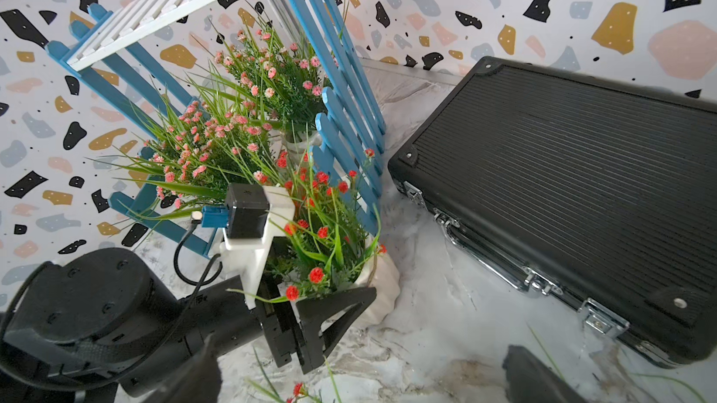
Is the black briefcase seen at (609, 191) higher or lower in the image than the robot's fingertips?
higher
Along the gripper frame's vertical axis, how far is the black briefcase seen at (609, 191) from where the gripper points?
down by 2.1 cm
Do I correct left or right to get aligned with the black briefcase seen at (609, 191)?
right
